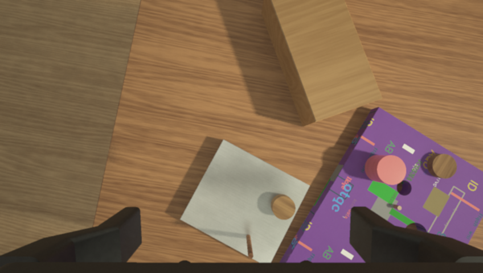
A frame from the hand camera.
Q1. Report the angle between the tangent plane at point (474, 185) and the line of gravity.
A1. Roughly 90°.

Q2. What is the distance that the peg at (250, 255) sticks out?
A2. Roughly 4 cm.

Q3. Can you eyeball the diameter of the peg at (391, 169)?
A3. Roughly 3 cm.

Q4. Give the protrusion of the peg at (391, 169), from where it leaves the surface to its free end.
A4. Roughly 2 cm.

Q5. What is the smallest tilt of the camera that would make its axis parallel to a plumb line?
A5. Roughly 4°.

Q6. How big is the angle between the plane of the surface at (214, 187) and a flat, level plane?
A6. Roughly 0°.

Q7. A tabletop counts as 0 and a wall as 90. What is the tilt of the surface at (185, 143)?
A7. Roughly 0°.

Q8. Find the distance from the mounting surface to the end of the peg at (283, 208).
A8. Roughly 1 cm.

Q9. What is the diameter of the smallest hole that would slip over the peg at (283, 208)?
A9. Roughly 2 cm.

